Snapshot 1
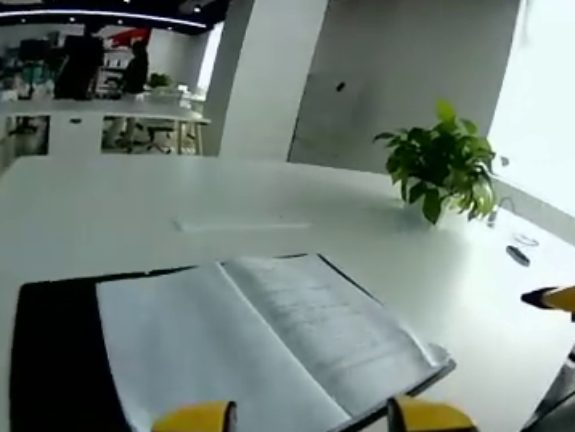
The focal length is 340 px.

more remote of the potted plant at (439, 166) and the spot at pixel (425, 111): The spot at pixel (425, 111).
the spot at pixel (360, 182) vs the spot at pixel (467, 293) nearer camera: The spot at pixel (467, 293).
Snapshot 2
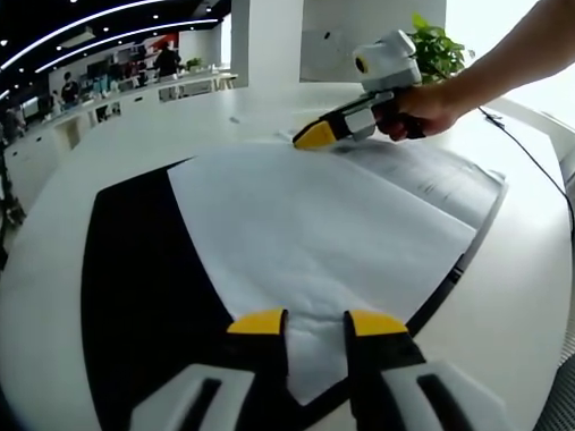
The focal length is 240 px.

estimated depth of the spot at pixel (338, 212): 7.7 in.
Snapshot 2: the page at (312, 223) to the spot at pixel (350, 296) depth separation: 2.1 in.
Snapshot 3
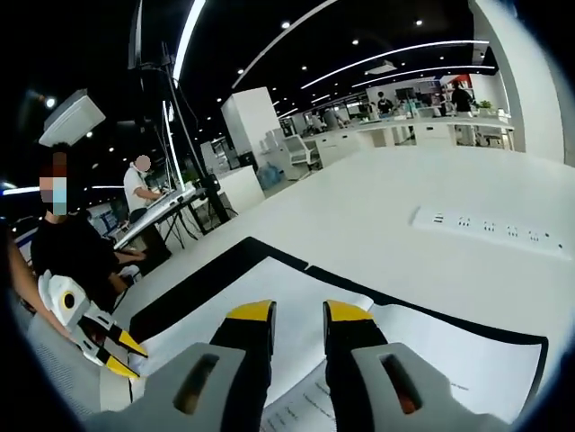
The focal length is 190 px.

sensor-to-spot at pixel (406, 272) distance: 6.6 in.
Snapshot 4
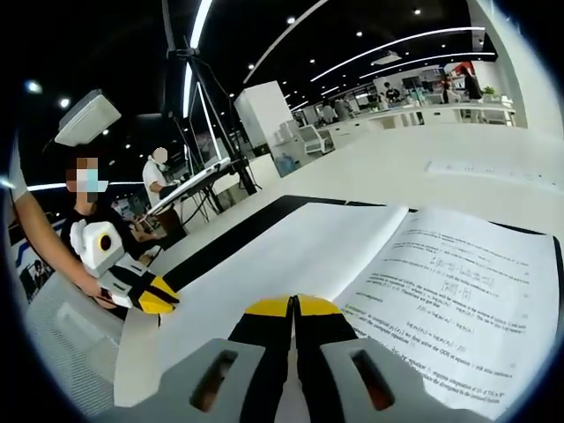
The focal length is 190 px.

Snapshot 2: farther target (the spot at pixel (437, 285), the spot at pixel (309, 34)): The spot at pixel (309, 34).
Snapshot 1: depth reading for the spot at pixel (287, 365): 12.6 in.
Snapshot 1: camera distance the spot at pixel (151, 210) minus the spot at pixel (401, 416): 21.9 in.
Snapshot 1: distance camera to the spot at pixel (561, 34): 65.5 in.
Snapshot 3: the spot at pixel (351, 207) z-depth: 13.6 in.
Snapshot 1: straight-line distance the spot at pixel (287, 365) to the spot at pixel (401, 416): 10.0 in.
